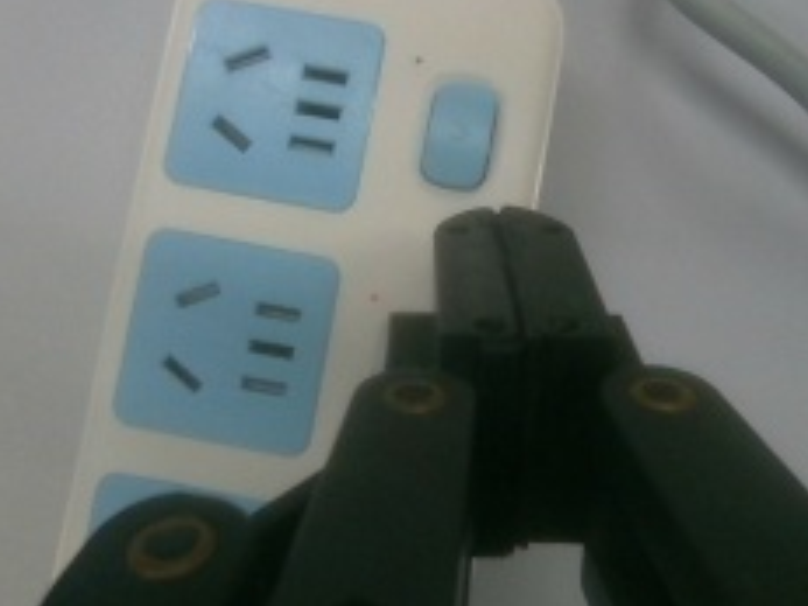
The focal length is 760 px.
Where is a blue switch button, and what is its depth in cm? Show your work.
Location: (463, 134)
Edges: (451, 185), (468, 82)
Apparent span = sqrt((468 - 451)^2 + (185 - 82)^2) = 104 px
Real span ≈ 1.9 cm
Distance = focal length * real span / apparent span = 760 * 1.9 / 104 = 13.9 cm
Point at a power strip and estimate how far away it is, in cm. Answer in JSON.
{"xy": [267, 264], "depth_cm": 13.2}
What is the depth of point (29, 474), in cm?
15.7
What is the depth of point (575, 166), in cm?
16.4
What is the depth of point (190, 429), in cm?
13.0
